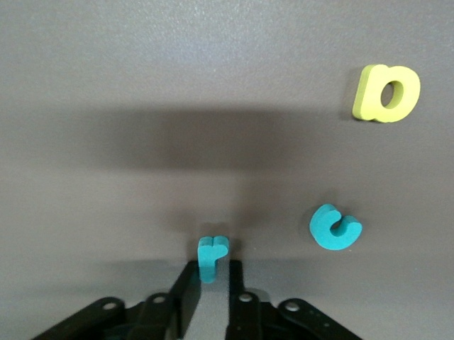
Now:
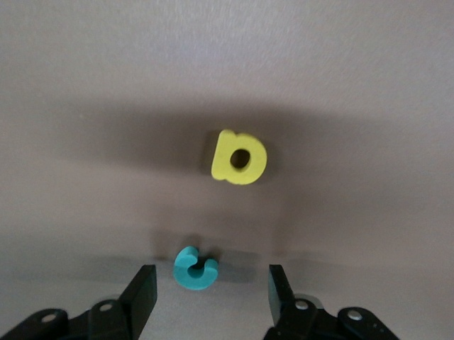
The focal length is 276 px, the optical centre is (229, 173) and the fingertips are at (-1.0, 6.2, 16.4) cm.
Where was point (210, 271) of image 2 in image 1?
[354, 226]
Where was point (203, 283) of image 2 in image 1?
[347, 240]
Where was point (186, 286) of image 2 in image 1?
[328, 247]
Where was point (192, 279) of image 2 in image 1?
[335, 237]
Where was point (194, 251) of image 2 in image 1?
[333, 207]
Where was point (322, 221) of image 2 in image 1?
out of view
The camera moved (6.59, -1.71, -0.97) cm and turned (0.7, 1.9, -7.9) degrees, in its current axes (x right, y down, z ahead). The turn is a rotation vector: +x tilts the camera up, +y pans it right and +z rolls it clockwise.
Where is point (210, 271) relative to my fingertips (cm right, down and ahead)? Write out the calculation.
In image 1: (354, 226)
Lens distortion: small
With the camera's turn undone = (354, 226) rotated by (-0.7, -1.9, 7.9) degrees = (335, 245)
Shift in x = 335 − 210 = 125 px
Pixels from centre = 335 − 229 = 106 px
Depth = (focal length × move right − pixels from centre × move ahead) / shift = (276 × 6.59 − 106 × (-0.97)) / 125 = (1818.84 − (-102.82)) / 125 = 1921.66 / 125 = 15.4 cm
Right of the camera = (x − centre x) × depth / focal length = (210 − 229) × 15.4 / 276 = -1.1 cm
Down from the camera = (y − centre y) × depth / focal length = (271 − 173) × 15.4 / 276 = 5.5 cm
Offset = (right, down, depth) − fingertips = (-1.1, 5.5, 15.4) − (-1.0, 6.2, 16.4) = (-0.1, -0.7, -1.0) cm
Would closing now pinch that exact spot? yes
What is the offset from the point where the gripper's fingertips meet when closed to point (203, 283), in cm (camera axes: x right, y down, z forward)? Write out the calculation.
In image 1: (347, 240)
Lens distortion: small
With the camera's turn undone = (347, 240) rotated by (-0.7, -1.9, 7.9) degrees = (326, 258)
Shift in x = 326 − 203 = 123 px
Pixels from centre = 326 − 229 = 97 px
Depth = (focal length × move right − pixels from centre × move ahead) / shift = (276 × 6.59 − 97 × (-0.97)) / 123 = (1818.84 − (-94.09)) / 123 = 1912.93 / 123 = 15.6 cm
Right of the camera = (x − centre x) × depth / focal length = (203 − 229) × 15.6 / 276 = -1.5 cm
Down from the camera = (y − centre y) × depth / focal length = (283 − 173) × 15.6 / 276 = 6.2 cm
Offset = (right, down, depth) − fingertips = (-1.5, 6.2, 15.6) − (-1.0, 6.2, 16.4) = (-0.5, 0.0, -0.8) cm
Would closing now pinch that exact spot? yes
